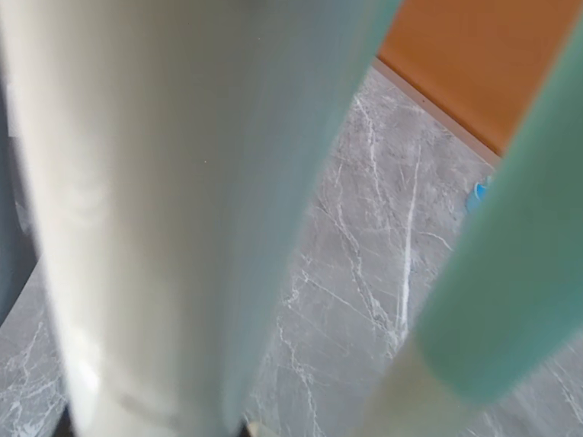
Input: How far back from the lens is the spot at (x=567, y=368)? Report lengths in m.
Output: About 0.448 meters.
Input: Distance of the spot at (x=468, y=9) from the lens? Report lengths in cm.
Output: Roughly 57.9 centimeters.
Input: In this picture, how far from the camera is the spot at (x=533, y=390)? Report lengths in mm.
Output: 430 millimeters.
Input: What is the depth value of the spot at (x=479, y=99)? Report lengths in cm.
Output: Somewhere near 61.1 centimeters.
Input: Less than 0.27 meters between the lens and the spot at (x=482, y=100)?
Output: no
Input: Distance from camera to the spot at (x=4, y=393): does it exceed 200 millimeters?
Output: yes
